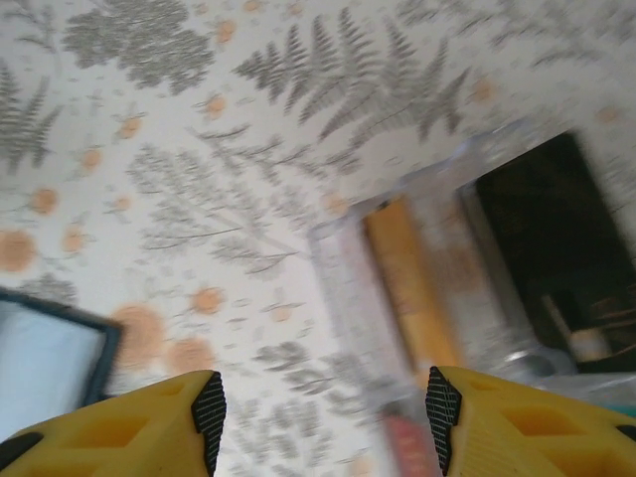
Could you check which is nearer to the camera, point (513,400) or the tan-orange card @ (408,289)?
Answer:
point (513,400)
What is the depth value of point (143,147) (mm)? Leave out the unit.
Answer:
268
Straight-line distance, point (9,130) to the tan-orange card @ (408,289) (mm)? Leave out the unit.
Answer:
303
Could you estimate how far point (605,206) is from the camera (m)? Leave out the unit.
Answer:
0.129
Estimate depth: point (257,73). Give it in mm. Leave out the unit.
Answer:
269
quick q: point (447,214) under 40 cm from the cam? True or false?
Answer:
True
